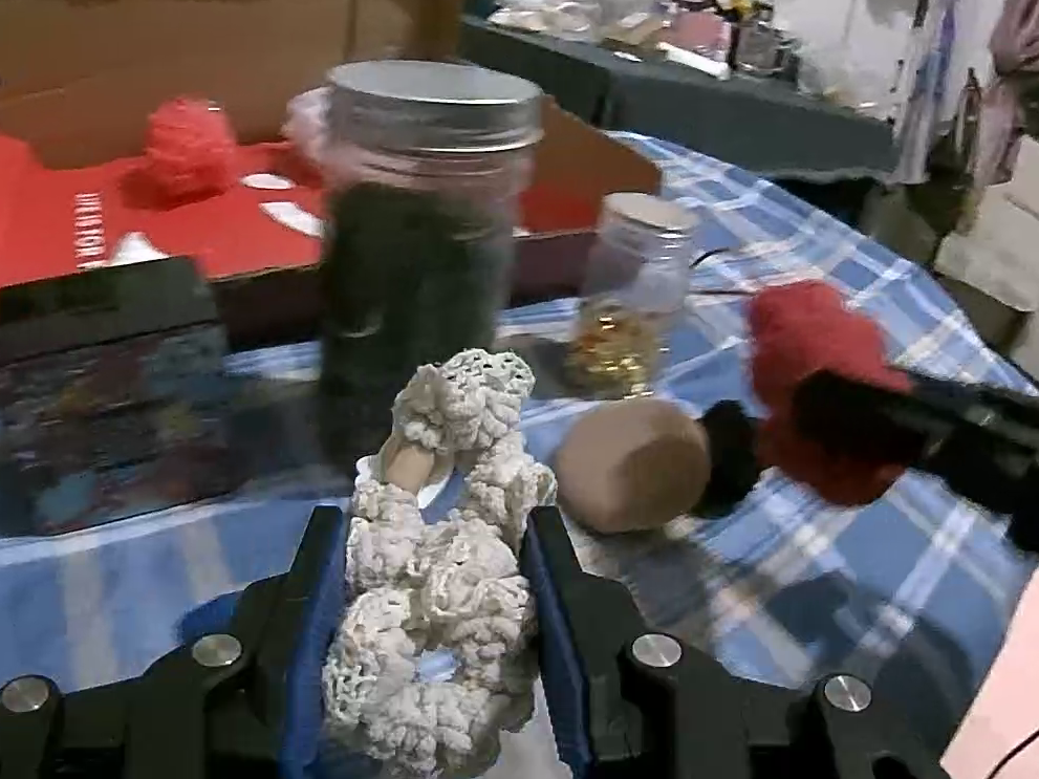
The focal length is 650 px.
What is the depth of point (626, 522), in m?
0.201
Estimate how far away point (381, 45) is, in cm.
45.4
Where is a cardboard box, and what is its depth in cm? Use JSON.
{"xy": [84, 55], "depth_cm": 35.6}
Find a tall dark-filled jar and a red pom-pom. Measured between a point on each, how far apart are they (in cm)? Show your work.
Tall dark-filled jar: pixel (434, 145), depth ≈ 14.5 cm
Red pom-pom: pixel (189, 139), depth ≈ 33.2 cm
Offset across the image ≈ 15.6 cm
Depth offset = 33.2 − 14.5 = 18.7 cm
Total distance = √(offset across the image² + depth offset²) = √(15.6² + 18.7²) = 24.4 cm
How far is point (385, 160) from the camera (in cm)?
15.0
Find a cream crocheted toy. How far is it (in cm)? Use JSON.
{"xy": [428, 589], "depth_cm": 9.8}
